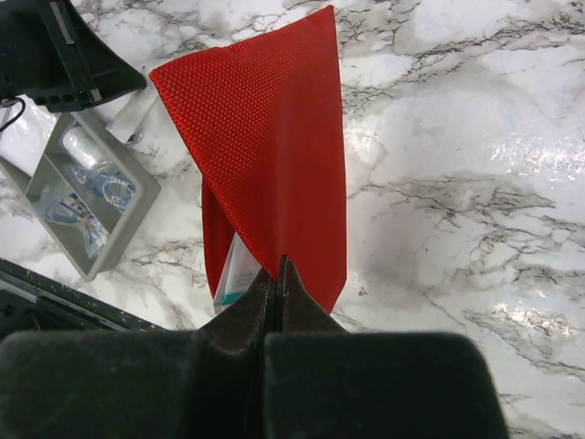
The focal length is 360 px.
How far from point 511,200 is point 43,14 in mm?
368

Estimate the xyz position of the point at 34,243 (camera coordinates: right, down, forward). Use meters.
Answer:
(-0.364, 0.031, 0.496)

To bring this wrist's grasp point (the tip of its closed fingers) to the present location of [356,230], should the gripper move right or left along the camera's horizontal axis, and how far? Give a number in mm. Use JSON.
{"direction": "right", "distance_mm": 59}

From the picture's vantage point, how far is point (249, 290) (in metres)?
0.109

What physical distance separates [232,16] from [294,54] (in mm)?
244

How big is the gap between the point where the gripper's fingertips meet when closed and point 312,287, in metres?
0.030

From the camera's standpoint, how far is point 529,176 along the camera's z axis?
0.250 metres

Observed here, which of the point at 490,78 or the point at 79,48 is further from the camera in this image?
the point at 79,48

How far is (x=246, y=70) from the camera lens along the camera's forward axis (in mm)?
110

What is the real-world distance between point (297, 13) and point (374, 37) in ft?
0.243

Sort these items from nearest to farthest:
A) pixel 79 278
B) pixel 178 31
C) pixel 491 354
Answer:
pixel 491 354 → pixel 178 31 → pixel 79 278

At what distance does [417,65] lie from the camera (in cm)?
27.4

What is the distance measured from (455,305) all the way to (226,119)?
0.805 ft

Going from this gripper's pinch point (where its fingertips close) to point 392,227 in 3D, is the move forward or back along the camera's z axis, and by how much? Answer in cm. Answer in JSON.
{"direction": "forward", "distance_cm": 14.3}

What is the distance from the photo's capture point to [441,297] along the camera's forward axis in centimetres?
28.1

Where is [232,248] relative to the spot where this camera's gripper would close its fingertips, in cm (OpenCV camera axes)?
(-2.3, -0.7, 2.1)

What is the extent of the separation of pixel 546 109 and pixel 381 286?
0.573 feet

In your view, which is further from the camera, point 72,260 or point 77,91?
point 72,260

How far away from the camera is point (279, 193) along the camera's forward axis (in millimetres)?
125

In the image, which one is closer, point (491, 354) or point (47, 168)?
point (491, 354)

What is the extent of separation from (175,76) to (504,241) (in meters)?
0.253

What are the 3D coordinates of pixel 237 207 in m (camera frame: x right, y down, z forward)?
(-0.017, -0.004, 0.108)

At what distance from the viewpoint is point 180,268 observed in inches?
15.30

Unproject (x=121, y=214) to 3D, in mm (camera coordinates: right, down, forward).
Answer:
(-190, -8, 391)

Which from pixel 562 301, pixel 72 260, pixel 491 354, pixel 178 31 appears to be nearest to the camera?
pixel 562 301

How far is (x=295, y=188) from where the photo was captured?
146 millimetres

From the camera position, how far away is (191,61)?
98 millimetres
